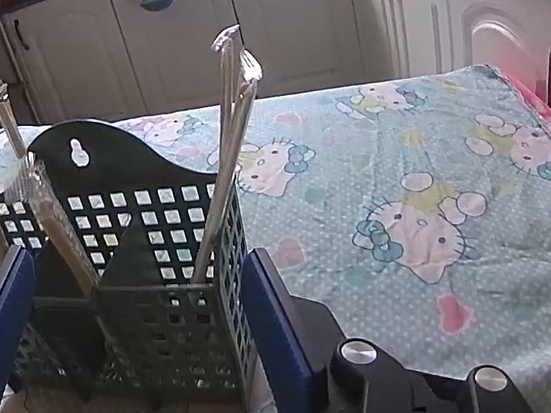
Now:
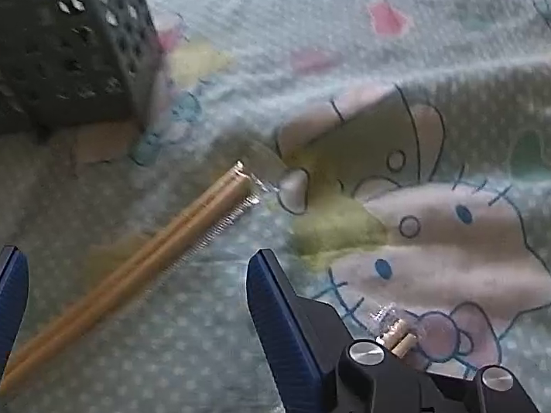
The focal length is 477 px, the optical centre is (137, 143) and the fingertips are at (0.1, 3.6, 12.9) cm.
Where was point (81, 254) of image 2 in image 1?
out of view
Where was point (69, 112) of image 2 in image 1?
[183, 393]
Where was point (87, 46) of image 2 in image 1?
[207, 344]
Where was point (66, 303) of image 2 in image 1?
out of view
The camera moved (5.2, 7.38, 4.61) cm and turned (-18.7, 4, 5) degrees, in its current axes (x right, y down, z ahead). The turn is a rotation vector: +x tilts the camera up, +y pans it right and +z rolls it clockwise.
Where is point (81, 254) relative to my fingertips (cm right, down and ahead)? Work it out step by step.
Match in image 1: out of view, so can't triangulate
Depth: about 19.0 cm
Right of the camera: about -2.3 cm
Down from the camera: about 4.6 cm
Offset = (right, down, depth) - fingertips = (-2.3, 4.6, 19.0) - (0.1, 3.6, 12.9) = (-2.4, 1.0, 6.1) cm
Between the fingers? no
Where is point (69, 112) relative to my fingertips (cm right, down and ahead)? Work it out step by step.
Match in image 1: (183, 393)
Lens distortion: too large to triangulate
Depth: about 24.2 cm
Right of the camera = (x - centre x) * depth / focal length = (69 - 137) * 24.2 / 477 = -3.4 cm
Down from the camera = (y - centre y) * depth / focal length = (112 - 143) * 24.2 / 477 = -1.6 cm
Offset = (right, down, depth) - fingertips = (-3.4, -1.6, 24.2) - (0.1, 3.6, 12.9) = (-3.5, -5.2, 11.3) cm
Between the fingers? no
